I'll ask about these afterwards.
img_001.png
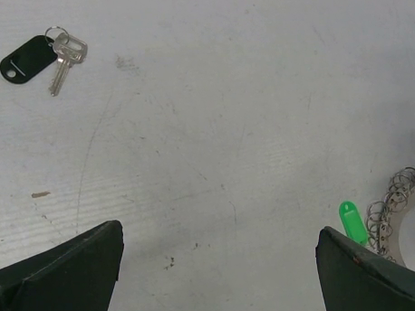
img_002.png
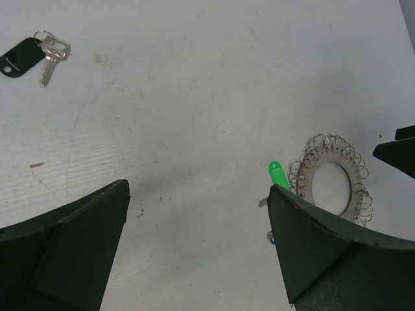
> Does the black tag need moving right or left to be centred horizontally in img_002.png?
Right
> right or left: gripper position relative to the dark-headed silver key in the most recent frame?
Right
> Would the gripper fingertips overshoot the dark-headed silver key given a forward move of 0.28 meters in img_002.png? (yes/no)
Yes
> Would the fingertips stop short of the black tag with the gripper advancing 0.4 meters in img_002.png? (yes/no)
No
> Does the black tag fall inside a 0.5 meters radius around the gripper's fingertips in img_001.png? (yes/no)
Yes
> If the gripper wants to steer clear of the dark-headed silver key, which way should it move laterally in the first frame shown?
Right
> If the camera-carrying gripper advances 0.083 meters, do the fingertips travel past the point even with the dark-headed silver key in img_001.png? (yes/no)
No
